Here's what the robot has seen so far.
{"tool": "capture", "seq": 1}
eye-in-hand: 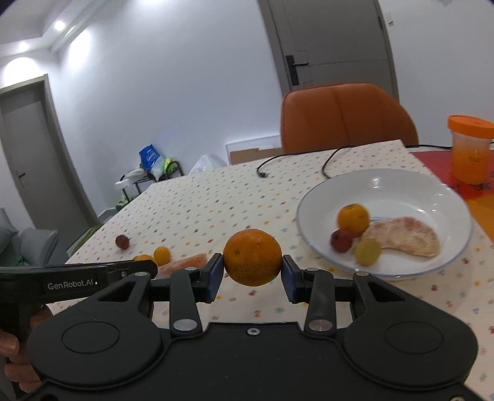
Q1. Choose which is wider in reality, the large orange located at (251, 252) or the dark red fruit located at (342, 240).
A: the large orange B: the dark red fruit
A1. A: the large orange

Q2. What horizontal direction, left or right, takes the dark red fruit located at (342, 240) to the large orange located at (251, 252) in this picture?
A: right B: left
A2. B: left

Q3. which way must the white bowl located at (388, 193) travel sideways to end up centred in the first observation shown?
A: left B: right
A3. A: left

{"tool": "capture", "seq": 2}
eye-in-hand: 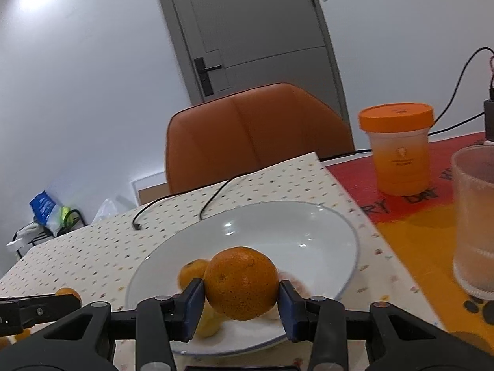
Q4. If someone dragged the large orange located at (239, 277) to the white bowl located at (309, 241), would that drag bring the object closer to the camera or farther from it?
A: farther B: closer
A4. A: farther

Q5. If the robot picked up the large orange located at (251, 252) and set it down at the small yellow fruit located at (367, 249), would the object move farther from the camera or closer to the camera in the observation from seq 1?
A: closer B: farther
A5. B: farther

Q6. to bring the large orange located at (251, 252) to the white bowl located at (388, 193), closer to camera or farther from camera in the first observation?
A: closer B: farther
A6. B: farther

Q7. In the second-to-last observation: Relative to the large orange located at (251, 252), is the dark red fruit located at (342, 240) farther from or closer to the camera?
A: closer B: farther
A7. B: farther

